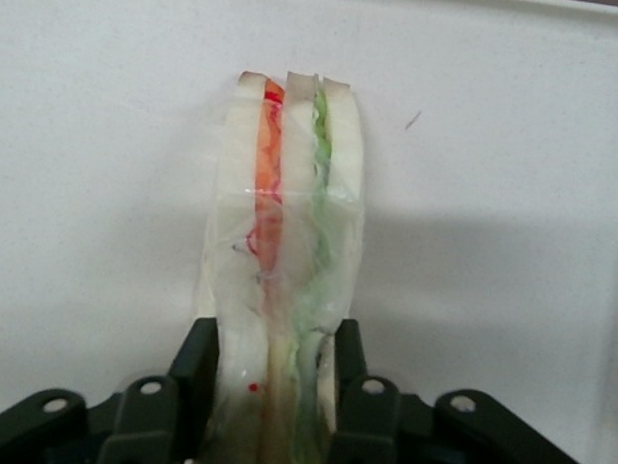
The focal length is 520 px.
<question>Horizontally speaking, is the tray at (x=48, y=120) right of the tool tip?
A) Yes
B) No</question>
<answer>B)</answer>
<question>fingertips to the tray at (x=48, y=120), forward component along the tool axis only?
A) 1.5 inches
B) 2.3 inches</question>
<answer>B)</answer>
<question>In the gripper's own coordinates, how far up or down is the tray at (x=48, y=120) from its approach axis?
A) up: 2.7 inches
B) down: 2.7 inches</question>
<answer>A)</answer>
